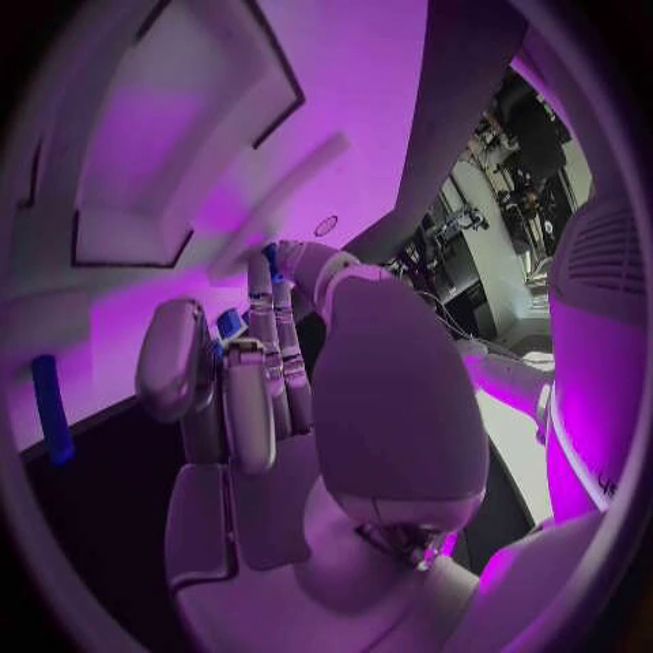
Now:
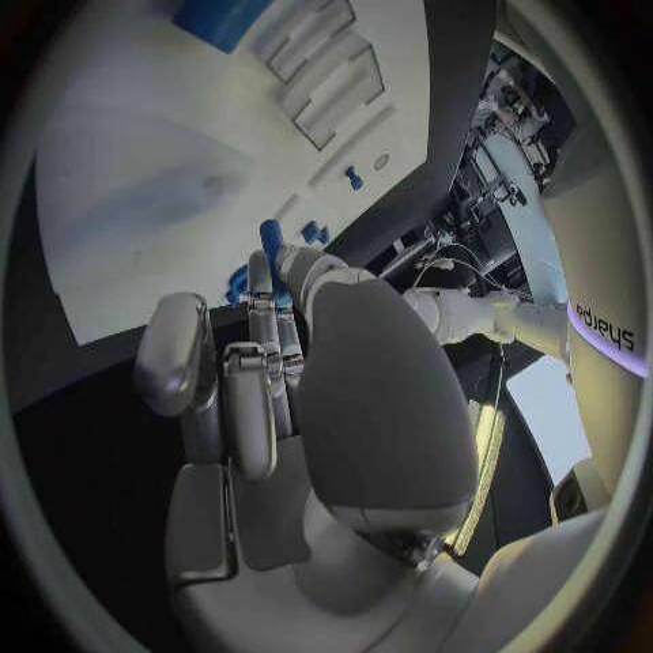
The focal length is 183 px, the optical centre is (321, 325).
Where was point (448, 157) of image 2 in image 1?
[421, 199]
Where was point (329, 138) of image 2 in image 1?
[189, 243]
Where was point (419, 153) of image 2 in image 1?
[386, 201]
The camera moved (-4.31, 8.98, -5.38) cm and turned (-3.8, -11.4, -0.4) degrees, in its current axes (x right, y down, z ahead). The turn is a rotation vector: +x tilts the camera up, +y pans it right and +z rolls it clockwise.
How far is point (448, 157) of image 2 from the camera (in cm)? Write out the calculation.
Match in image 1: (421, 199)
Lens distortion: too large to triangulate
Depth ≈ 25.1 cm
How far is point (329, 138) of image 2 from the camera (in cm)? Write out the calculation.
Match in image 1: (189, 243)
Lens distortion: too large to triangulate
Depth ≈ 11.4 cm
